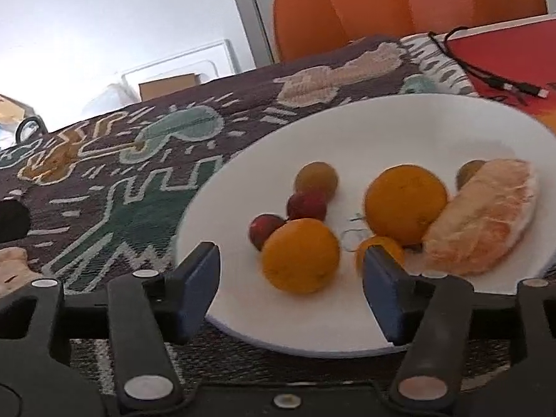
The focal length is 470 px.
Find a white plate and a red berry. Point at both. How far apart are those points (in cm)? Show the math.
White plate: at (439, 133), depth ~ 28.6 cm
Red berry: at (307, 203), depth ~ 26.4 cm
Difference across the image ~ 9.4 cm
Depth difference = 28.6 - 26.4 = 2.2 cm
Distance = sqrt(difference across the image**2 + depth difference**2) = sqrt(9.4**2 + 2.2**2) = 9.7 cm
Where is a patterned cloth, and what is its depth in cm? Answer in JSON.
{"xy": [109, 186], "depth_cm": 39.8}
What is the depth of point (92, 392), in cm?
5.3
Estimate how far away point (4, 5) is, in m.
1.698
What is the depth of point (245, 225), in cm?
26.8
